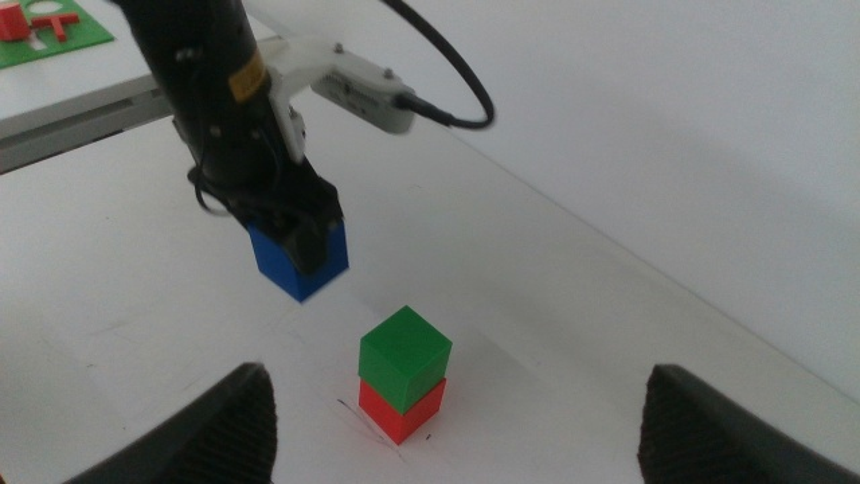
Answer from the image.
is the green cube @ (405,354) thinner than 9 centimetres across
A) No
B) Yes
B)
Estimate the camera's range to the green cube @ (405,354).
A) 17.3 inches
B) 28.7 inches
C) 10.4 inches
A)
